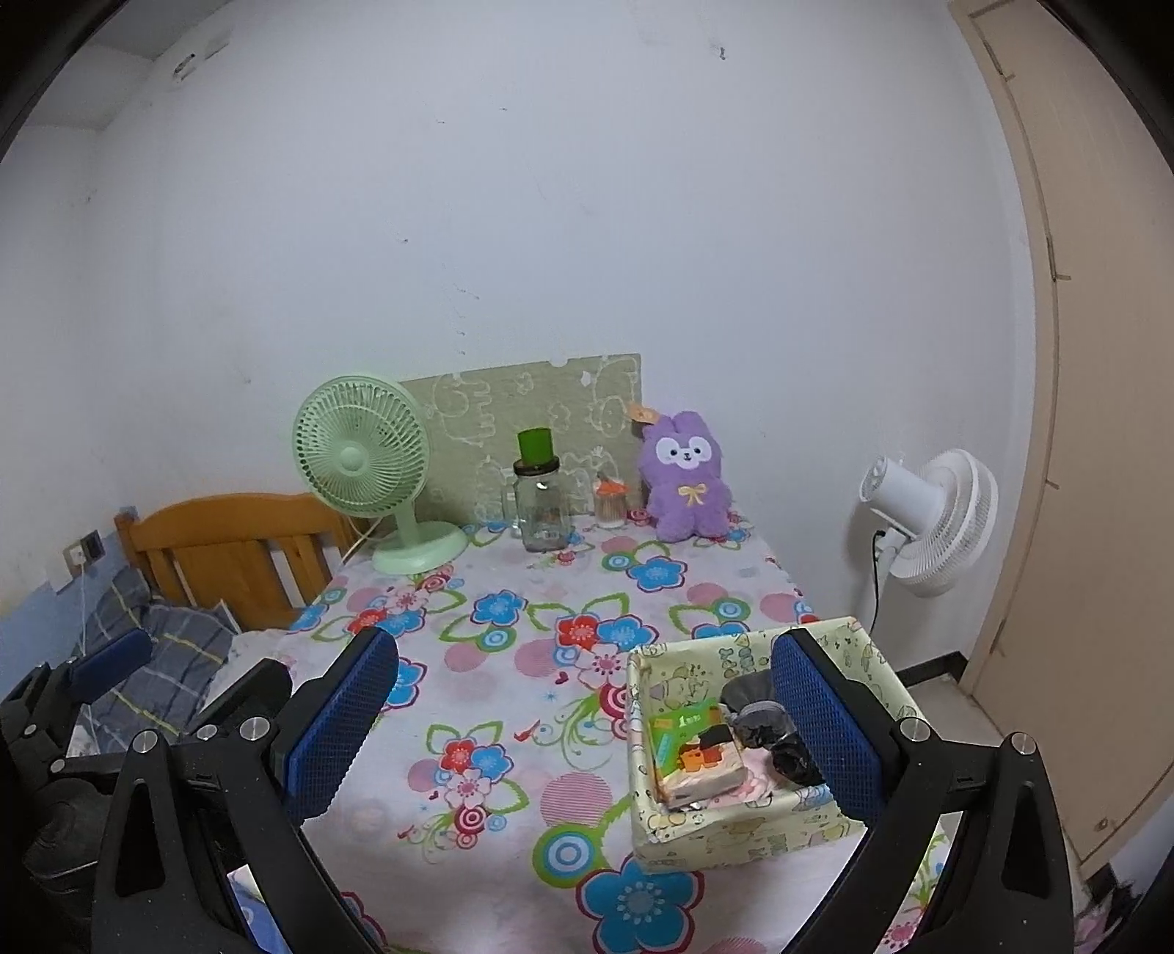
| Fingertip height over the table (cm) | 25 |
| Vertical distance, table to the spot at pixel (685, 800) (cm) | 5 |
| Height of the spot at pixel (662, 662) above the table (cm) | 9 |
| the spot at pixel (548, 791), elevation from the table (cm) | 0 |
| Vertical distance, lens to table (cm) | 33 |
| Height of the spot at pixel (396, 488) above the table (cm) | 15 |
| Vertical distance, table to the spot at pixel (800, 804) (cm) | 10 |
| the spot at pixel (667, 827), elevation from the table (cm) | 10 |
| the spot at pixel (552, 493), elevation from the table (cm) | 9 |
